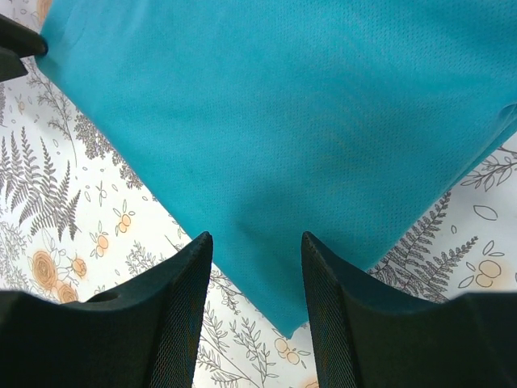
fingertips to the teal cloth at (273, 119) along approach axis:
4.9 centimeters
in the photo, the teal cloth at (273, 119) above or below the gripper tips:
above
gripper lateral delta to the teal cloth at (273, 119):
right: 0.8 centimeters
